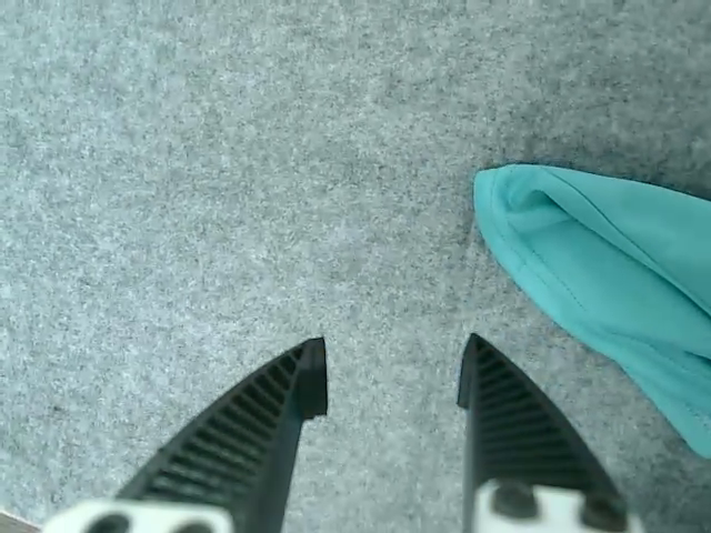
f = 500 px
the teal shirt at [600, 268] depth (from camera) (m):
0.237
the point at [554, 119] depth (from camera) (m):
0.246
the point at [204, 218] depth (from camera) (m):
0.285
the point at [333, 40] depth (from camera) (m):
0.266
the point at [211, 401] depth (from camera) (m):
0.289
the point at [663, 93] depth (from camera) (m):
0.237
